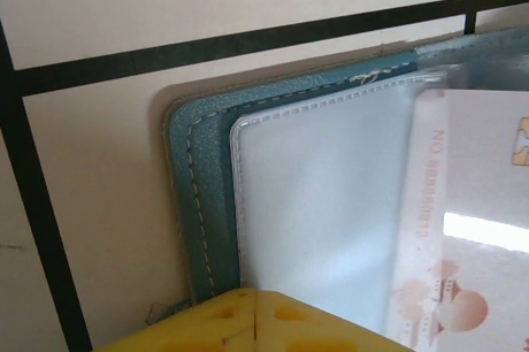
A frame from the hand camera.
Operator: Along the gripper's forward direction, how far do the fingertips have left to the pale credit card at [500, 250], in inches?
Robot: Roughly 0.7 inches ahead of the tips.
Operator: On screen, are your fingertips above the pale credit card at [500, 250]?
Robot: No.
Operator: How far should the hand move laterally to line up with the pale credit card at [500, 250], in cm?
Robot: For the pale credit card at [500, 250]: 6.1 centimeters right.
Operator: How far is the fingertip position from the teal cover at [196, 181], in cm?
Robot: Looks like 3.3 centimeters.
